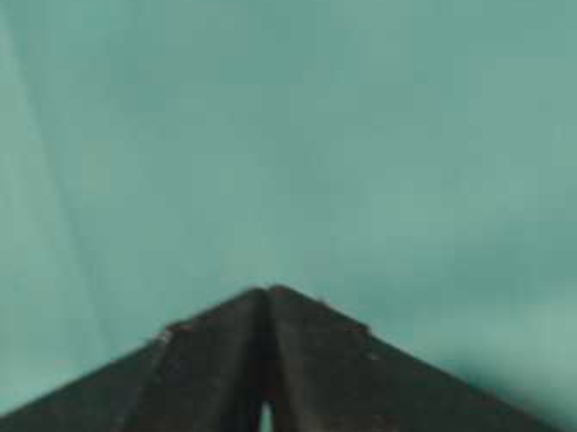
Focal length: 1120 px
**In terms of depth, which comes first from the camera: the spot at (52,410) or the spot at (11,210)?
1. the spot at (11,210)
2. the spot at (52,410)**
2.

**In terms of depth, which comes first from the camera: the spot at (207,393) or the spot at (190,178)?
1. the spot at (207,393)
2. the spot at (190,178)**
1.

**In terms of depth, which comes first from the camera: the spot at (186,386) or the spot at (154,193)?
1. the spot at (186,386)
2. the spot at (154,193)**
1.

